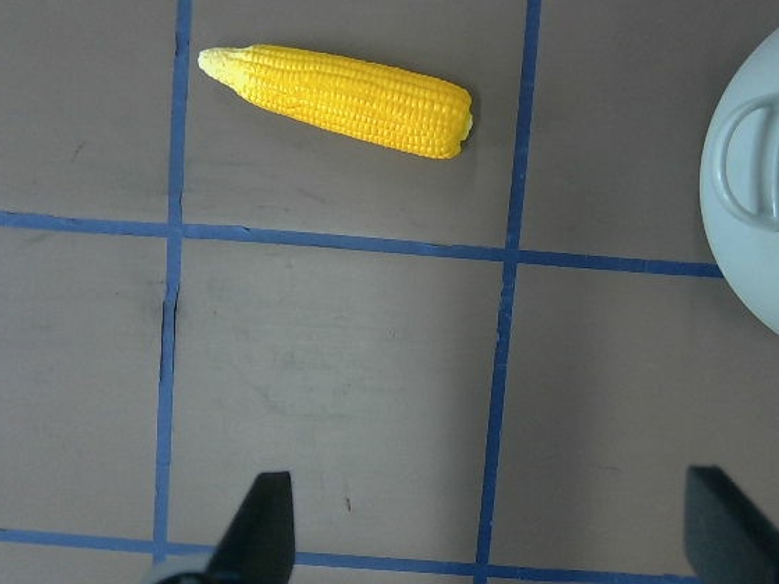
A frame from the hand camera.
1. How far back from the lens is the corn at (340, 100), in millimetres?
About 405 millimetres.
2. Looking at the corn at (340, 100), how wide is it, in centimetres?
About 4.8 centimetres.
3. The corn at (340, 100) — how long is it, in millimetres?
About 183 millimetres.
